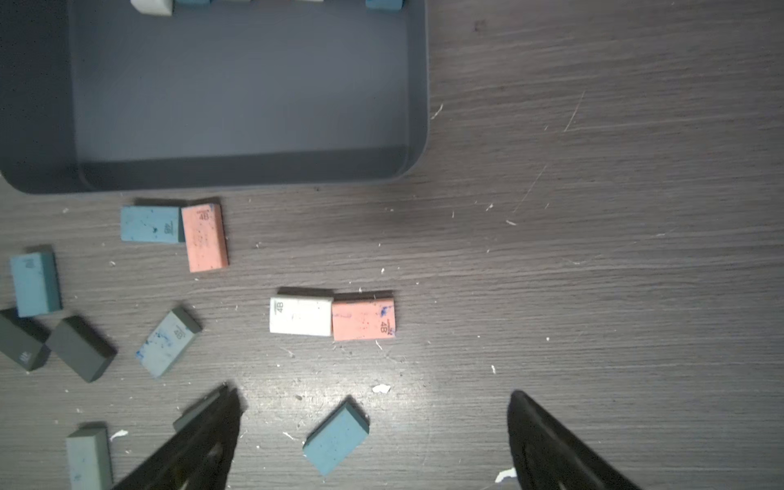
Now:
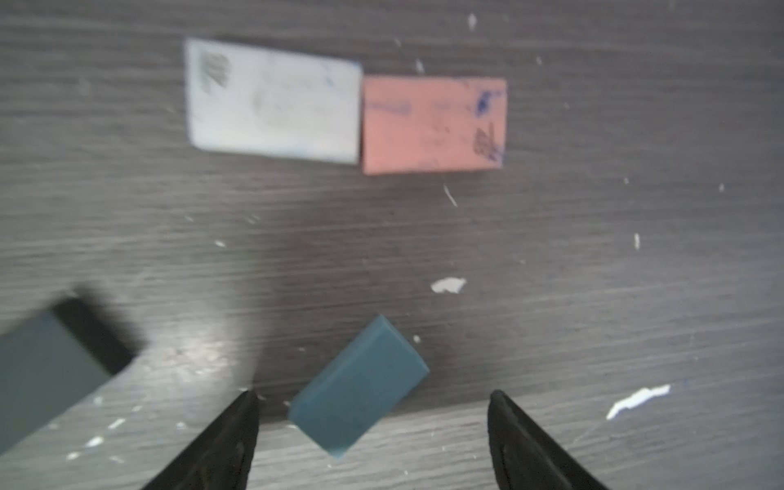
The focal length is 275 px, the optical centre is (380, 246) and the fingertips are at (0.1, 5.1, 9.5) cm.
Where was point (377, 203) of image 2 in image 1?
[343, 349]
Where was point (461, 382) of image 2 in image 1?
[394, 443]
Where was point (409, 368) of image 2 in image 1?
[359, 431]
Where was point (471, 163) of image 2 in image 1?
[380, 336]
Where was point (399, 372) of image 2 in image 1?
[355, 433]
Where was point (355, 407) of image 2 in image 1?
[332, 449]
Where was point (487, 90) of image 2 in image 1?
[384, 306]
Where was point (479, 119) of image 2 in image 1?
[382, 317]
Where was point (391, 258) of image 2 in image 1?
[351, 374]
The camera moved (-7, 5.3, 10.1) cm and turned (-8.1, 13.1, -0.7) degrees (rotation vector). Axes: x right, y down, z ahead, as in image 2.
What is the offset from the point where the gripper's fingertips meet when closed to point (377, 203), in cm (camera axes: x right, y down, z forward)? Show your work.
Same point in image 1: (343, 349)
Lens distortion: small, but non-square pixels can throw off triangulation
Depth ~ 8.9 cm
Right of the camera = (x - centre x) * depth / focal length = (377 - 380) * 8.9 / 275 = -0.1 cm
Down from the camera = (y - centre y) * depth / focal length = (203 - 246) * 8.9 / 275 = -1.4 cm
Offset = (right, down, depth) - fingertips = (-0.1, -1.4, 8.9) - (0.1, 5.1, 9.5) = (-0.2, -6.5, -0.6) cm
Would the fingertips close on that exact spot? no
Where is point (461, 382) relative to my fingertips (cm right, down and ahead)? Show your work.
Same point in image 1: (394, 443)
Lens distortion: small
Corrected for the turn = (394, 443) rotated by (8.1, -13.1, 0.7) degrees = (330, 391)
Disparity in x = 330 - 461 = -131 px
Pixels from centre = 330 - 380 = -50 px
Depth = (focal length * move right - pixels from centre * move ahead) / disparity = (275 * (-7) - (-50) * 10.1) / (-131) = (-1925 - (-505)) / (-131) = -1420 / (-131) = 10.8 cm
Right of the camera ~ 3.2 cm
Down from the camera ~ 5.0 cm
Offset = (right, down, depth) - fingertips = (3.2, 5.0, 10.8) - (0.1, 5.1, 9.5) = (3.1, -0.1, 1.3) cm
Would the fingertips close on that exact spot? maybe
